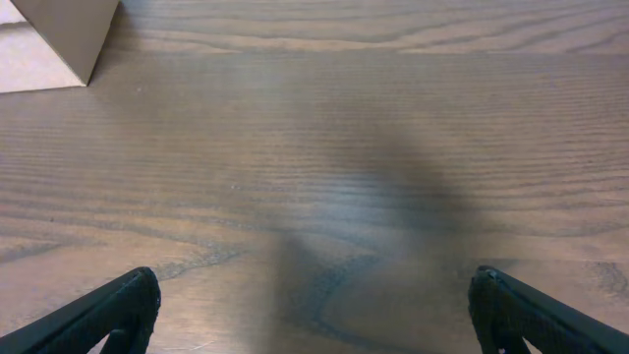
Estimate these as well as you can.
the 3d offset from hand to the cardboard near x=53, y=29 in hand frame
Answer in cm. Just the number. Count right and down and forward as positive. -20, -7, 19
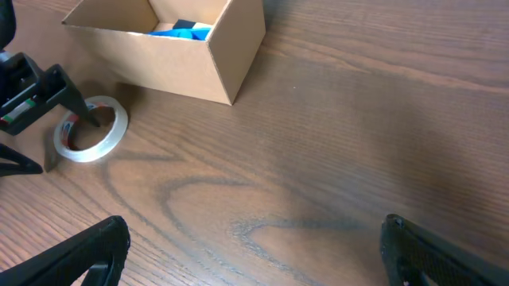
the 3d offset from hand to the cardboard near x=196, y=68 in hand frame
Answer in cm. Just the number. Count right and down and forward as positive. -6, -3, 21
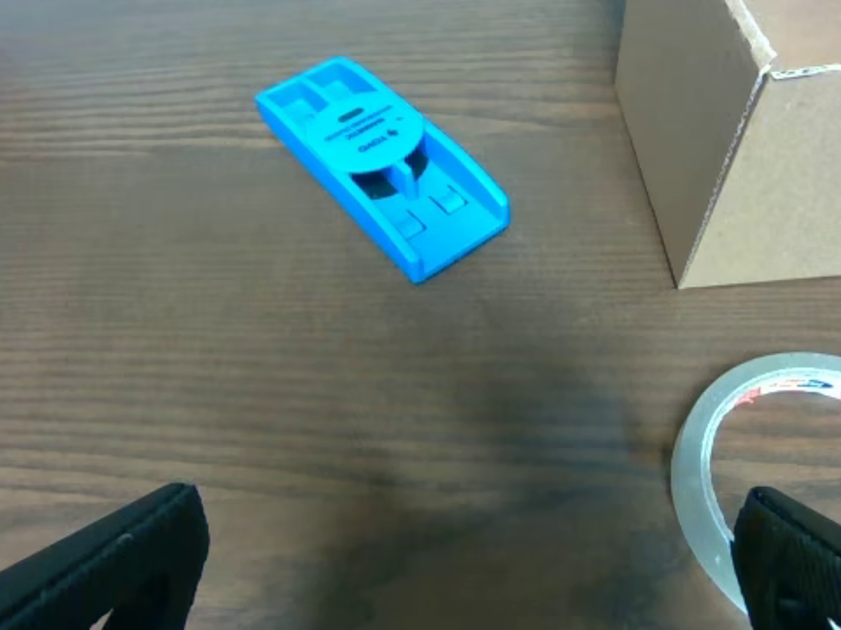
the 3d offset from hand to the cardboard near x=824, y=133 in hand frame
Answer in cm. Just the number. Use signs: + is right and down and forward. 10, -5, 10
